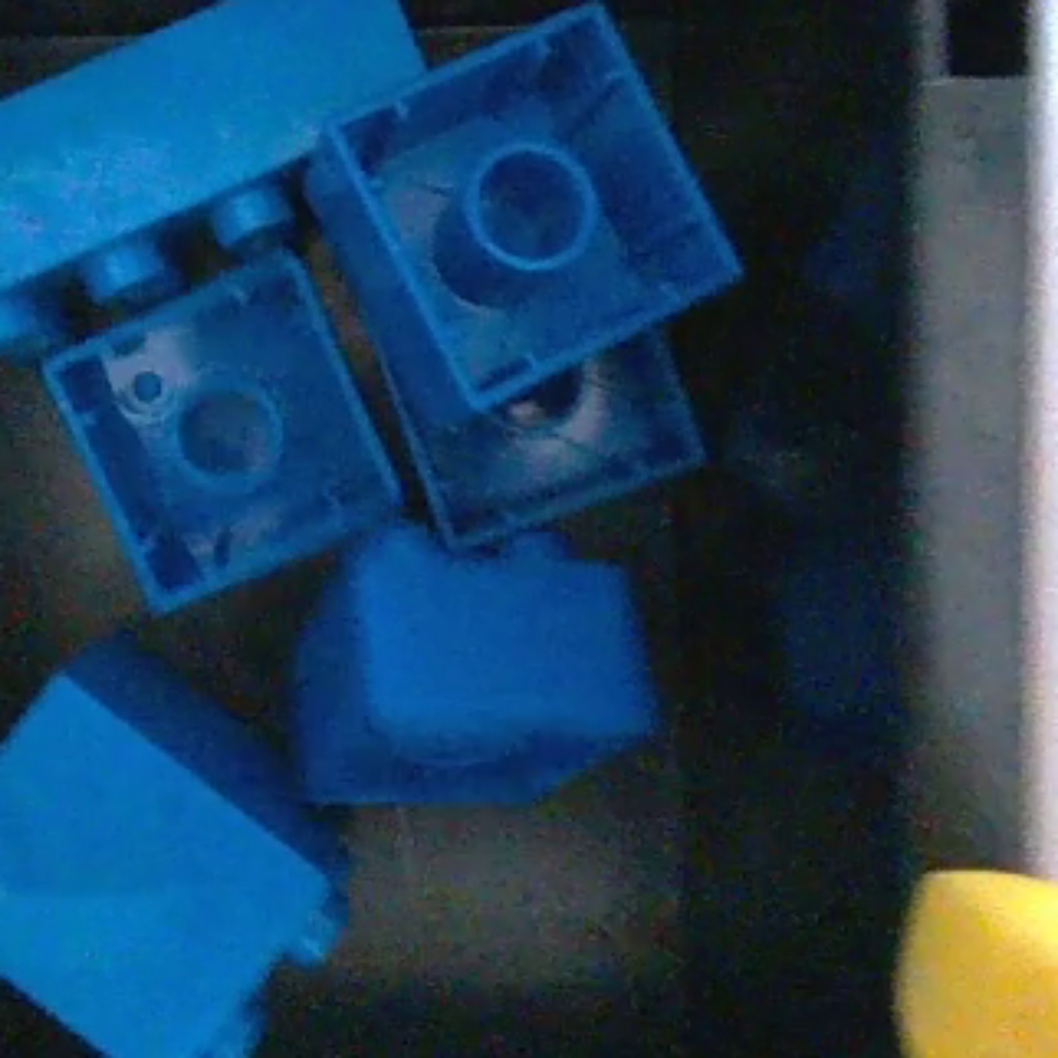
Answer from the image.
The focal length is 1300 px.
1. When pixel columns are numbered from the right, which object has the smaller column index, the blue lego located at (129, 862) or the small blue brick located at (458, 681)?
The small blue brick.
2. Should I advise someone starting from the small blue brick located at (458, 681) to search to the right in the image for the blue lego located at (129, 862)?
No.
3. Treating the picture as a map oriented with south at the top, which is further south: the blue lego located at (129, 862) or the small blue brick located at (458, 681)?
The small blue brick.
